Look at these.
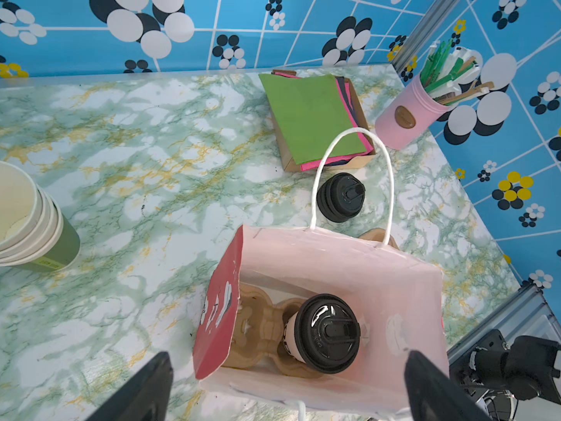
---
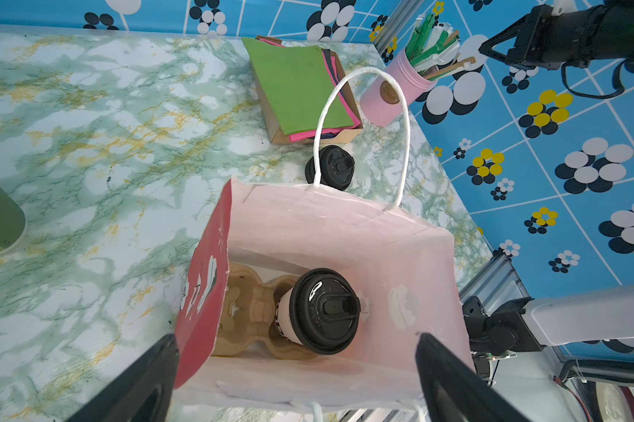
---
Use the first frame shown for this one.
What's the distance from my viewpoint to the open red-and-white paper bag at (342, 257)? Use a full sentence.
The image puts the open red-and-white paper bag at (342, 257) at a depth of 293 millimeters.
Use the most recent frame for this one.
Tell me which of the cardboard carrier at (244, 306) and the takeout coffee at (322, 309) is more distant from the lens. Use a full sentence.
Of the two, the cardboard carrier at (244, 306) and the takeout coffee at (322, 309), the farther is the cardboard carrier.
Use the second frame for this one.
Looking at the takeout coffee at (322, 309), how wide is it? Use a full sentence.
The width across the takeout coffee at (322, 309) works out to 88 millimeters.
